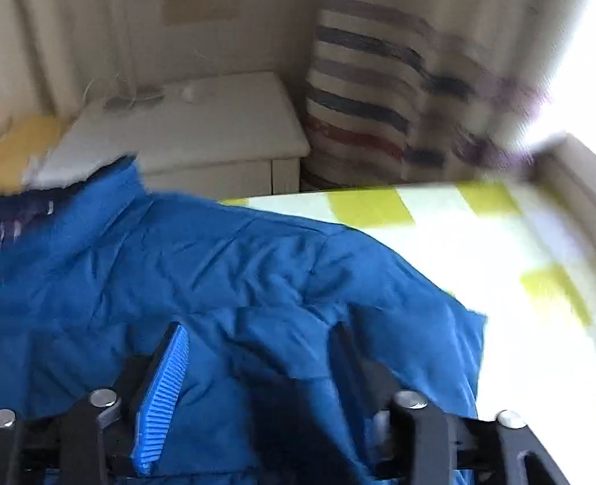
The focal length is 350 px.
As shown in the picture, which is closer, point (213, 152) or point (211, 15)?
point (213, 152)

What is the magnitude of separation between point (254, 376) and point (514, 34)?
0.309 metres

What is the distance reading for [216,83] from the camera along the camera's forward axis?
0.771 m

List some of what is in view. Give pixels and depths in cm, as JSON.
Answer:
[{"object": "jacket", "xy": [118, 302], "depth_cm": 15.0}]

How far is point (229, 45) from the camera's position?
0.790 m

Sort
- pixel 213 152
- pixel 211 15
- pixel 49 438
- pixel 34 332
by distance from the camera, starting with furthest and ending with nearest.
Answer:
pixel 211 15
pixel 213 152
pixel 34 332
pixel 49 438

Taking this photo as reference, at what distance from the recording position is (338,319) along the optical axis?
146mm

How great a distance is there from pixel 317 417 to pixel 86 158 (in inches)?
24.85

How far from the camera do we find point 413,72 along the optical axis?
495mm

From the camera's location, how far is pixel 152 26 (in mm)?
700

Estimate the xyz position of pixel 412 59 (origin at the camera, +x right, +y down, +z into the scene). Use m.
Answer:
(0.199, -0.302, 0.511)

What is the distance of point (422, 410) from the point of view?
0.230 feet

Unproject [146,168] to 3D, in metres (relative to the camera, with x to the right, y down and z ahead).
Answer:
(-0.260, -0.129, 0.558)

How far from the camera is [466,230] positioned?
0.246 meters

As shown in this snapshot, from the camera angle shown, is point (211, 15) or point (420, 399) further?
point (211, 15)

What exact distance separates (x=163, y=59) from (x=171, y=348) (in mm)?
893

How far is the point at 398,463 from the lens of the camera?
0.211ft

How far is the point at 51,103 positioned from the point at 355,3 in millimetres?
807
